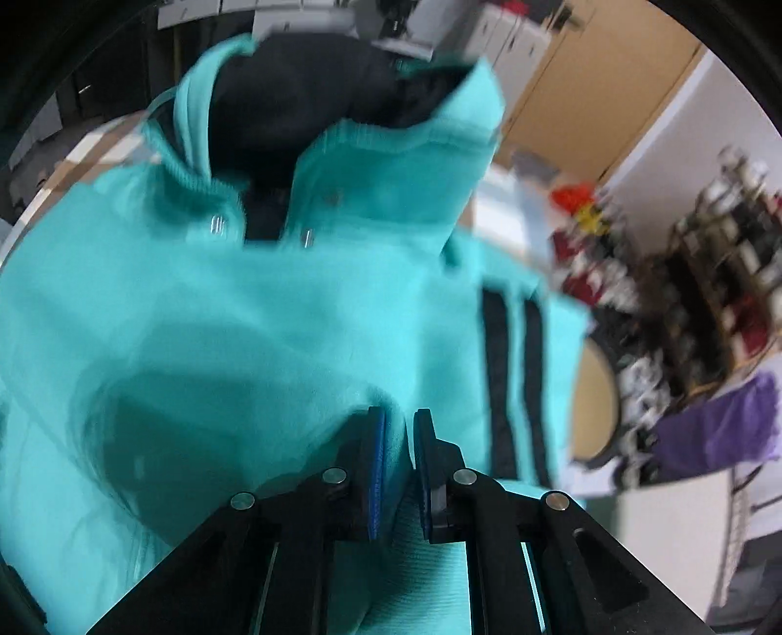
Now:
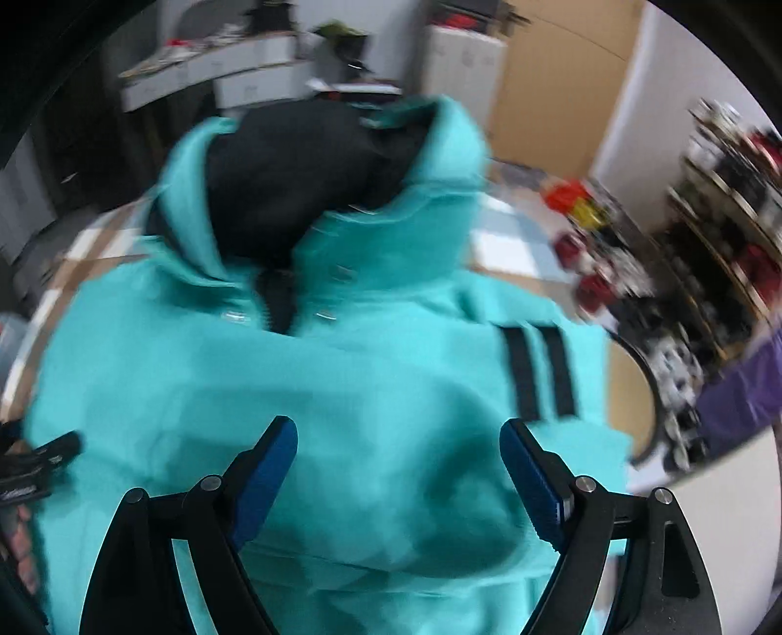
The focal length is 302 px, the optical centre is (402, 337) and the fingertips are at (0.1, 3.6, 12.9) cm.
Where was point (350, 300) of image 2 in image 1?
[334, 224]
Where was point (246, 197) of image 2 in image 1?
[253, 110]
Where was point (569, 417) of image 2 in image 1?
[535, 396]
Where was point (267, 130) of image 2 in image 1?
[289, 48]
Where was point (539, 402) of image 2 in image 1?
[508, 373]
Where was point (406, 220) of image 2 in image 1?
[405, 153]
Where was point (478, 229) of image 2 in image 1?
[479, 201]
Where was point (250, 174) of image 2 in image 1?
[263, 88]
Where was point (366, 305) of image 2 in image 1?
[350, 234]
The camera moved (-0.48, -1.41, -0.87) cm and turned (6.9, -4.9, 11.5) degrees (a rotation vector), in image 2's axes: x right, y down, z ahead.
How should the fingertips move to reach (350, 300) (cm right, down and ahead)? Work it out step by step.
In image 1: (334, 224)
Lens distortion: too large to triangulate
Depth by eye ~ 20.1 cm
Right of the camera = (x - centre x) * depth / focal length = (350 - 402) * 20.1 / 302 = -3.5 cm
Down from the camera = (y - centre y) * depth / focal length = (300 - 337) * 20.1 / 302 = -2.5 cm
Offset = (right, down, depth) - fingertips = (-3.5, -2.5, 20.1) - (0.1, 3.6, 12.9) = (-3.6, -6.1, 7.2) cm
Between the fingers? no
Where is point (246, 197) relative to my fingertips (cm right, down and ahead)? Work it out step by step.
In image 1: (253, 110)
Lens distortion: too large to triangulate
Depth by eye ~ 16.9 cm
Right of the camera ~ -10.6 cm
Down from the camera ~ -9.5 cm
Offset = (right, down, depth) - fingertips = (-10.6, -9.5, 16.9) - (0.1, 3.6, 12.9) = (-10.7, -13.1, 4.0) cm
Between the fingers? no
